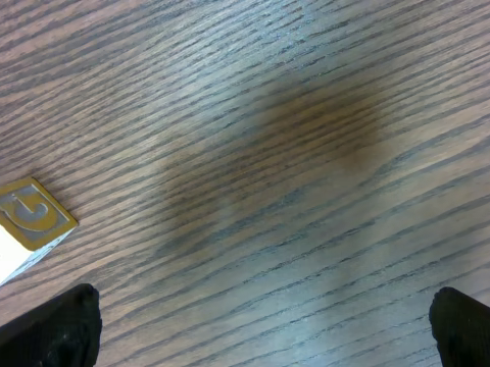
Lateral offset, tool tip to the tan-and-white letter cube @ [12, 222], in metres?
0.099 to the left
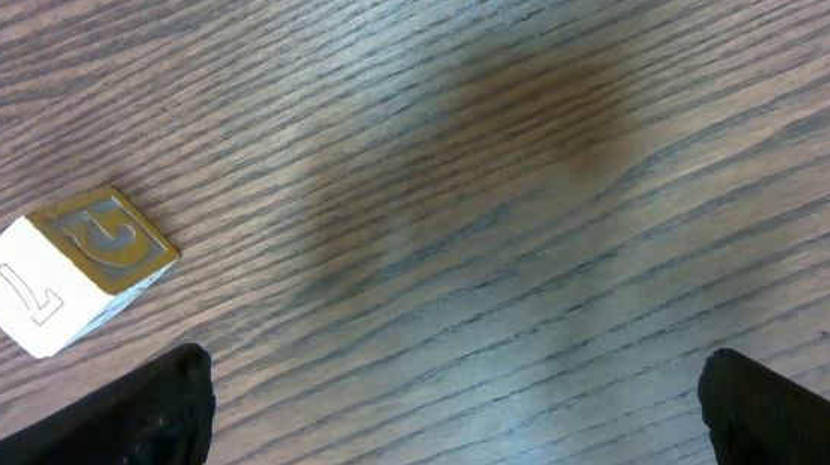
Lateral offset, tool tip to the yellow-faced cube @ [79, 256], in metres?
0.107 to the left
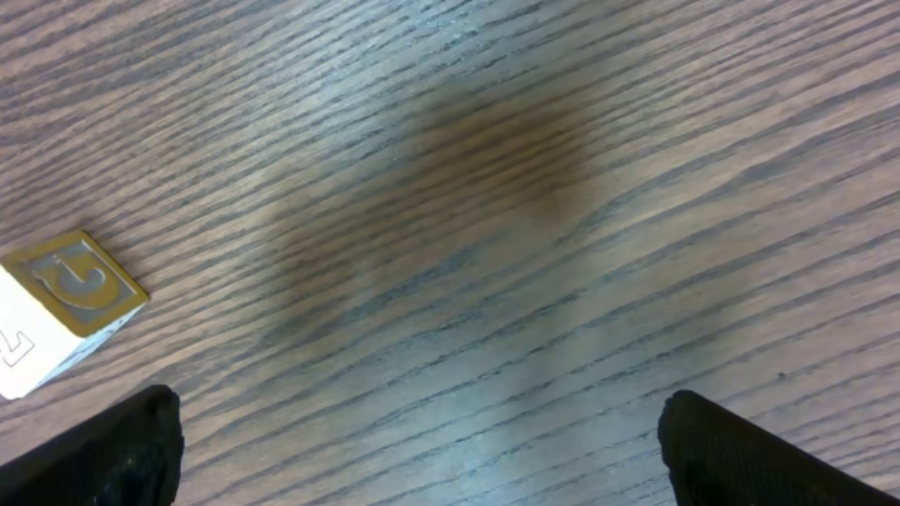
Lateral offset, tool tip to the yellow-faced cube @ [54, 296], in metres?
0.107 to the left
